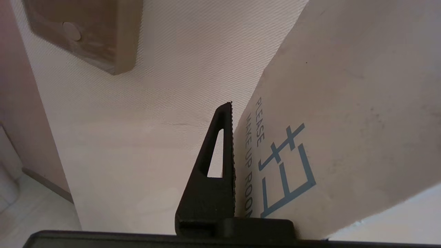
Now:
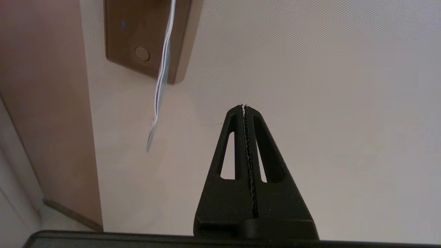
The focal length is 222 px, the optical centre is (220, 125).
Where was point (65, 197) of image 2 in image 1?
[45, 169]
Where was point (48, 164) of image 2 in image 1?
[24, 136]
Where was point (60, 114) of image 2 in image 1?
[26, 87]
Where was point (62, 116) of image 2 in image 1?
[29, 91]
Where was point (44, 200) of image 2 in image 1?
[23, 169]
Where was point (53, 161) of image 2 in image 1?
[28, 134]
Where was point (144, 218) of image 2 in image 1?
[111, 209]
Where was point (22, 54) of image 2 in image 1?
out of view
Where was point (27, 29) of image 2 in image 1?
out of view
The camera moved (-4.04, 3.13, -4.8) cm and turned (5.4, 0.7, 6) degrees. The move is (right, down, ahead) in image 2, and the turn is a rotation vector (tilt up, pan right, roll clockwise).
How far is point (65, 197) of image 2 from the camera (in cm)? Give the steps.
Match in image 1: (45, 169)
Lens distortion: small
Without the rotation = (45, 169) rotated by (-5.4, -0.7, -6) degrees = (43, 211)
Shift in x = 43 - 65 = -22 px
Pixels from centre = 43 - 220 = -177 px
Depth = (focal length * move right - pixels from centre * move ahead) / shift = (222 * (-4.04) - (-177) * (-4.8)) / (-22) = (-896.88 - 849.6) / (-22) = -1746.48 / (-22) = 79.4 cm
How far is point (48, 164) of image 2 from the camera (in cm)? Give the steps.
Match in image 1: (24, 136)
Lens distortion: small
Without the rotation = (24, 136) rotated by (-5.4, -0.7, -6) degrees = (20, 179)
Shift in x = 20 - 48 = -28 px
Pixels from centre = 20 - 220 = -200 px
Depth = (focal length * move right - pixels from centre * move ahead) / shift = (222 * (-4.04) - (-200) * (-4.8)) / (-28) = (-896.88 - 960) / (-28) = -1856.88 / (-28) = 66.3 cm
